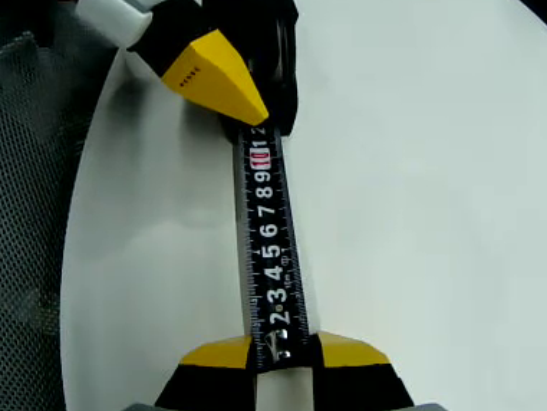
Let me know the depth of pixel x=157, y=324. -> Approx. 132 millimeters.
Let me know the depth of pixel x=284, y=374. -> Approx. 120 millimeters.
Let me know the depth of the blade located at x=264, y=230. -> Approx. 133 millimeters.
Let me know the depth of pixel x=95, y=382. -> Approx. 118 millimeters.
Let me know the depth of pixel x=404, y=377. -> Approx. 116 millimeters.
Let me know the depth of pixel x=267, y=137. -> Approx. 154 millimeters.
